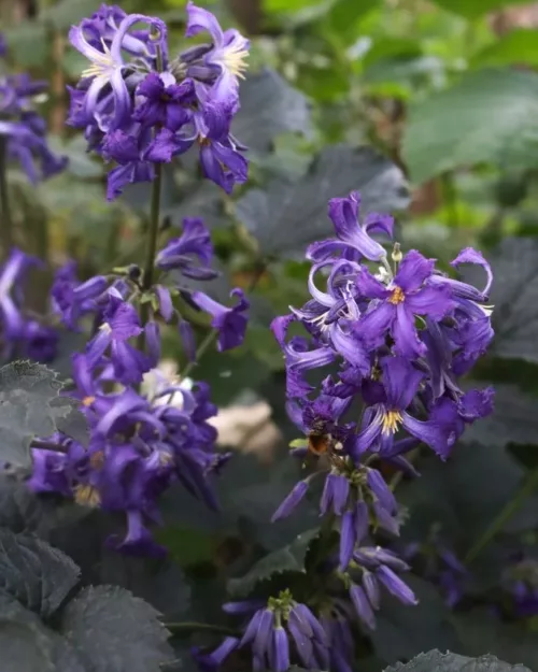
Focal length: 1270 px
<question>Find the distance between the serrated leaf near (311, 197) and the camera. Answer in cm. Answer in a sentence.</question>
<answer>Measured from the camera, the serrated leaf near (311, 197) is 52.6 cm away.</answer>
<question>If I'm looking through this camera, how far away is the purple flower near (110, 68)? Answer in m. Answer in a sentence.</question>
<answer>In this image, the depth of the purple flower near (110, 68) is roughly 0.402 m.</answer>
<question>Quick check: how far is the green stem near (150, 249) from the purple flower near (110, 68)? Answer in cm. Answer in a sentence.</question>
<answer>The real-world distance between the green stem near (150, 249) and the purple flower near (110, 68) is approximately 6.0 cm.</answer>
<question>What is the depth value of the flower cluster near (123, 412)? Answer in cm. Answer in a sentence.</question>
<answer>The camera sees the flower cluster near (123, 412) at a depth of 41.8 cm.</answer>
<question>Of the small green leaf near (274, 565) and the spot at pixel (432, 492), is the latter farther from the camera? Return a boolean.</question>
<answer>true</answer>
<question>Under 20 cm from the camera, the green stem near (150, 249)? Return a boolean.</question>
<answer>false</answer>
